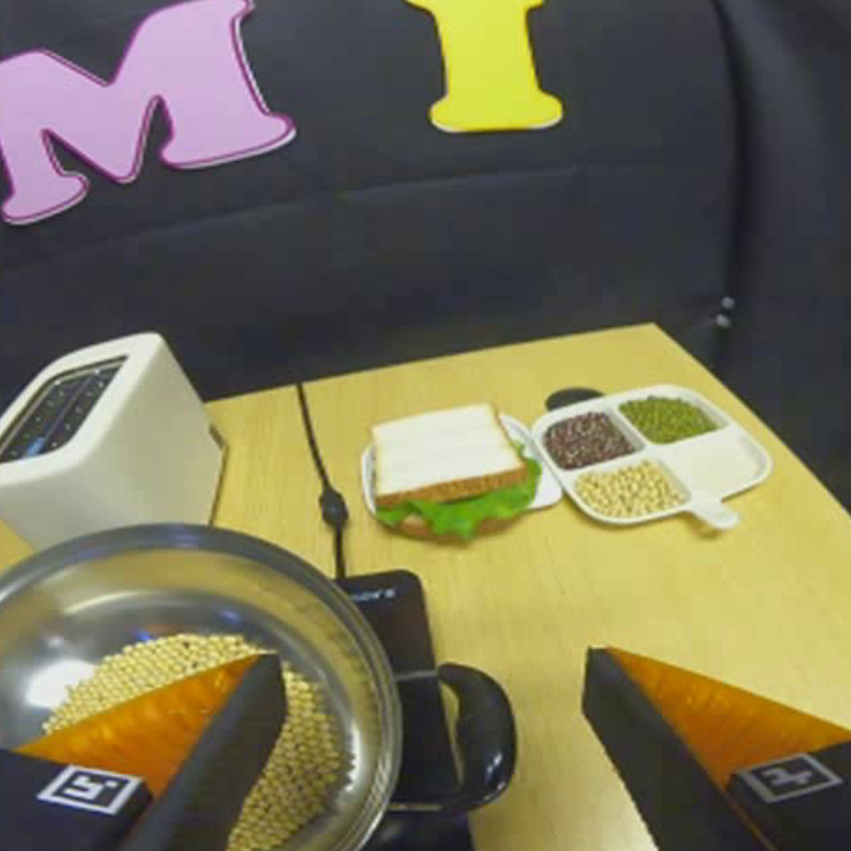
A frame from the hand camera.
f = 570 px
Q1. is the sandwich thinner than 180 mm across
A1. yep

Q2. So which is further, the white toaster or the sandwich?
A2. the sandwich

